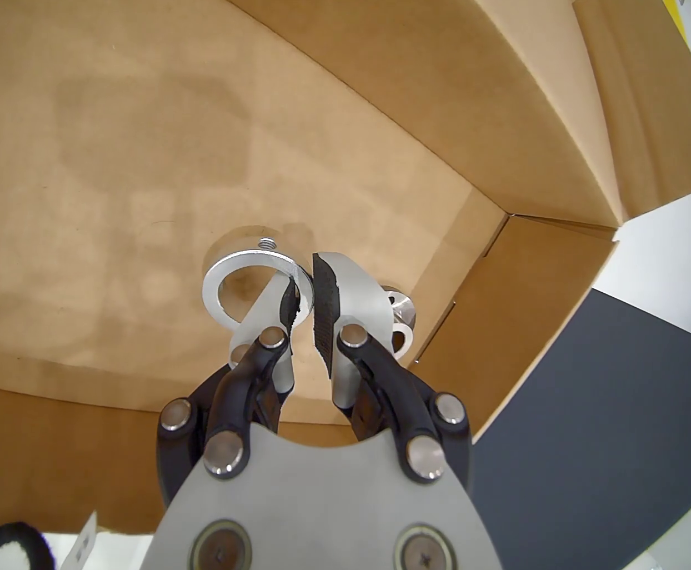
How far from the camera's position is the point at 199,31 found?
0.287 feet

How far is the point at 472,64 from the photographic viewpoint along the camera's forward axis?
83mm

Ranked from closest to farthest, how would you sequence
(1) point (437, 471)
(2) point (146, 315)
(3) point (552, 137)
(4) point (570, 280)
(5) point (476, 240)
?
(1) point (437, 471) → (3) point (552, 137) → (2) point (146, 315) → (4) point (570, 280) → (5) point (476, 240)

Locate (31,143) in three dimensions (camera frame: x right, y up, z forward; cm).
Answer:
(-11.5, 5.1, 8.0)

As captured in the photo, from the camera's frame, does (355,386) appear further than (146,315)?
No

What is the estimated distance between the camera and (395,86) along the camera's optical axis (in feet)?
0.35

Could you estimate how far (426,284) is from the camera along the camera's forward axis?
7.40 inches

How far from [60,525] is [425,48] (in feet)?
0.71

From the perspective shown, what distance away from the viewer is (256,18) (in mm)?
92

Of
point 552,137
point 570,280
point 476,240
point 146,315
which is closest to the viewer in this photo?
point 552,137

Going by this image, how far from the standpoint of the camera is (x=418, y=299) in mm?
191

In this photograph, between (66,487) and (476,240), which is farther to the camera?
(476,240)

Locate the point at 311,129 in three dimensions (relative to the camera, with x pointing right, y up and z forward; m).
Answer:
(-0.017, 0.072, 0.118)

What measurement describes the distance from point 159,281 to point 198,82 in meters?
0.09

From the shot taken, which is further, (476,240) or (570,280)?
(476,240)

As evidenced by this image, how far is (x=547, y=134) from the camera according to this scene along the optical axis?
0.326 ft

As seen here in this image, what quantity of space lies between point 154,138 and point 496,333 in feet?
0.68

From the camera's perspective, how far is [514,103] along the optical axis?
0.09 metres

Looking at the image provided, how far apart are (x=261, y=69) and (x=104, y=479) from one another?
189 millimetres

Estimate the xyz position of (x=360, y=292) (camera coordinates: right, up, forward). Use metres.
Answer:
(0.004, -0.003, 0.103)

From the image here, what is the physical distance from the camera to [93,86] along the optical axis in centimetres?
8.2

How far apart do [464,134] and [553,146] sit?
37mm

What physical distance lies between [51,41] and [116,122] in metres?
0.03
